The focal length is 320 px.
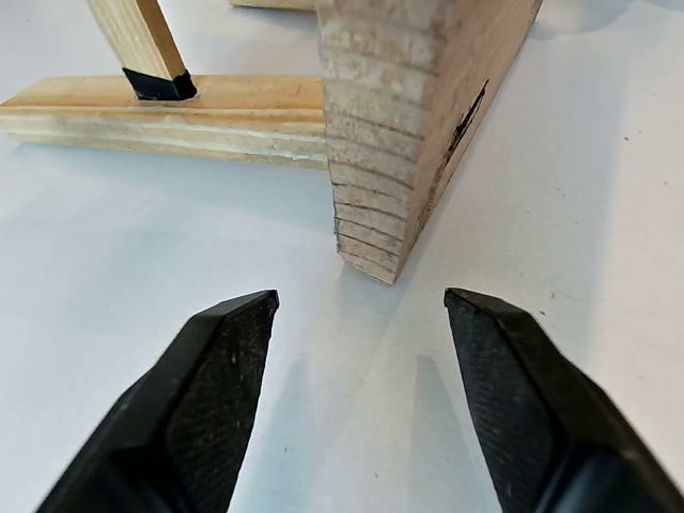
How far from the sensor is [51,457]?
10.9 cm

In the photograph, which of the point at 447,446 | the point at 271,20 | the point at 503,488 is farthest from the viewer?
the point at 271,20

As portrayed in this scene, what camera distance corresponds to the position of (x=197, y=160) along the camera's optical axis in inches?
7.12

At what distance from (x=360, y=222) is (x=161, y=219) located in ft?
0.37

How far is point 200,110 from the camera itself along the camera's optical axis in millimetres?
156

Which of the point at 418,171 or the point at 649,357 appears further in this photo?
the point at 649,357

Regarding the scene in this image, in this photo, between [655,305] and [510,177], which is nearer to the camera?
[655,305]

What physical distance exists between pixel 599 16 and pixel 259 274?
0.945ft

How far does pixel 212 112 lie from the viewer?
154 mm

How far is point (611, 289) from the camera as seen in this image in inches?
4.81

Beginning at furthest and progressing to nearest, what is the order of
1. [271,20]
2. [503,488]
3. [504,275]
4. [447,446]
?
1. [271,20]
2. [504,275]
3. [447,446]
4. [503,488]

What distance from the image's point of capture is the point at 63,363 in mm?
125

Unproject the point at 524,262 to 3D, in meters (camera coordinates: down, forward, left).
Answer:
(-0.006, 0.131, -0.069)

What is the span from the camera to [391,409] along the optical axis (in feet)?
0.35

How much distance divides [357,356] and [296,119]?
0.10 meters

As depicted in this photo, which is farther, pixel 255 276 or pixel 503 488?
pixel 255 276

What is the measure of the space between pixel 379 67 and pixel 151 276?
0.13 m

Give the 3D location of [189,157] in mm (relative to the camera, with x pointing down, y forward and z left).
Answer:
(-66, 180, 90)

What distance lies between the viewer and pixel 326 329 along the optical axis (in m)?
0.12

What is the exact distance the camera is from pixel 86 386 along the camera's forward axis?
0.392ft

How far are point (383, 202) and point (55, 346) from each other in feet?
0.46

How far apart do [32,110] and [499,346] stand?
0.26m

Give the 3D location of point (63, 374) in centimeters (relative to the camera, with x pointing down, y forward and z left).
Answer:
(3.7, 12.2, 10.9)
